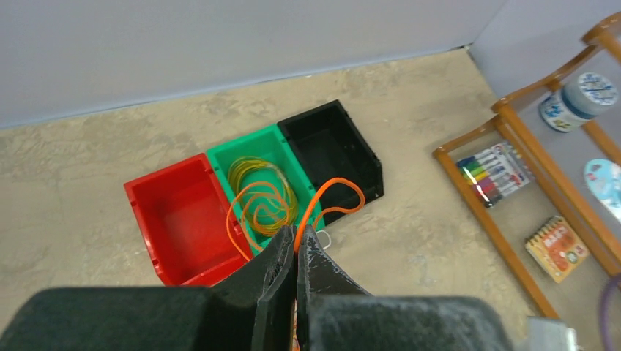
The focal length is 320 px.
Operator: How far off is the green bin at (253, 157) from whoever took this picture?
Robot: 55.0 cm
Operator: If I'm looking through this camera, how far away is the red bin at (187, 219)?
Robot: 51.0 cm
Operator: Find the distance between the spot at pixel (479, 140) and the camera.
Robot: 63.7 cm
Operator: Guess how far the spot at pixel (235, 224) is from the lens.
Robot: 44.4 cm
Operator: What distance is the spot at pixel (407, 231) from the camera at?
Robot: 56.1 cm
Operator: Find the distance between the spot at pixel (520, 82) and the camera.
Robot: 69.6 cm
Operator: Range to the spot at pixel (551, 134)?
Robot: 50.0 cm
